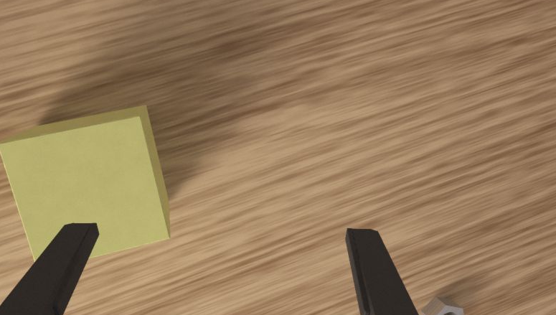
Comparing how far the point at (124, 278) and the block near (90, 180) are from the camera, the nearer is the block near (90, 180).
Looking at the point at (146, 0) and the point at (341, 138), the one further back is the point at (341, 138).
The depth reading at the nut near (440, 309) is 24.1 centimetres.
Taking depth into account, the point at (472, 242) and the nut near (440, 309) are 4.1 centimetres apart.
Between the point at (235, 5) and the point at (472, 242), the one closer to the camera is the point at (235, 5).
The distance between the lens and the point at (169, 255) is 21.0 centimetres.
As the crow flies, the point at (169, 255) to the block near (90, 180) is 7.1 centimetres.
